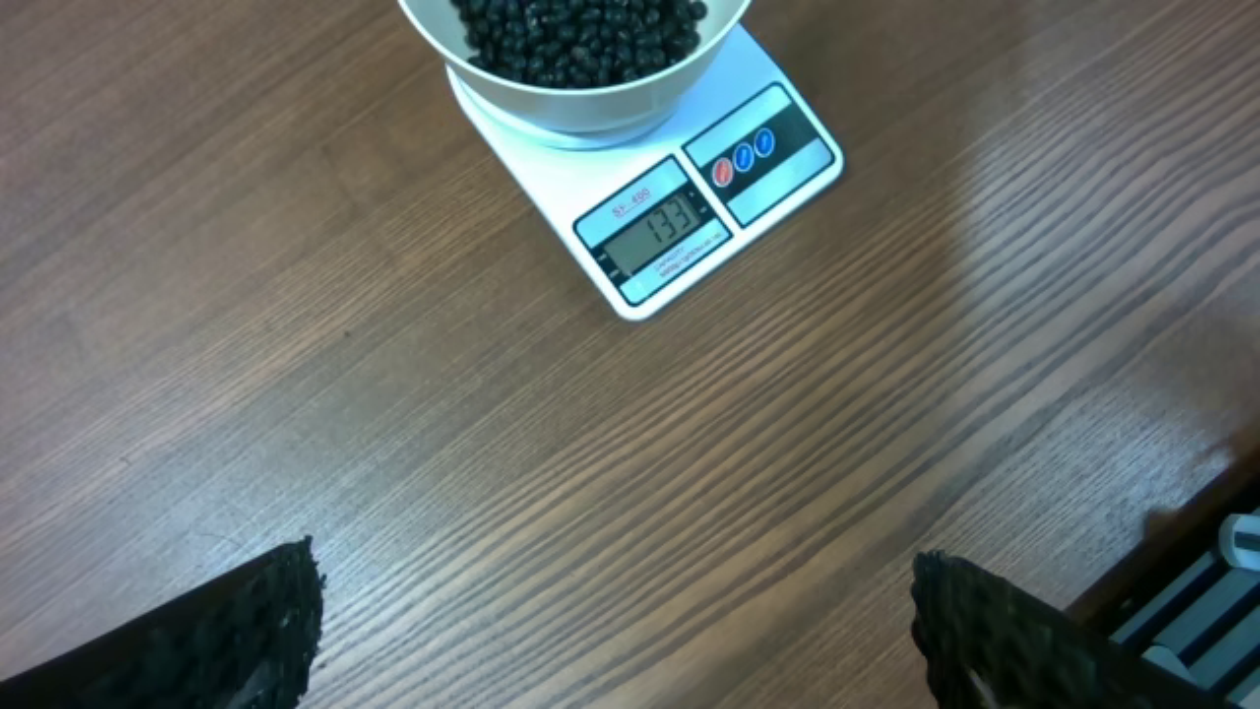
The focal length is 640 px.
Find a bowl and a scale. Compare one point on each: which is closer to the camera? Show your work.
Bowl: at (605, 109), depth ≈ 27.3 cm
Scale: at (662, 195), depth ≈ 33.5 cm
Depths: 27.3 < 33.5
Closer: bowl
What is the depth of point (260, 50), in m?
0.371
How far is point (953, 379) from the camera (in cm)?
34.2
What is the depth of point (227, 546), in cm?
32.5
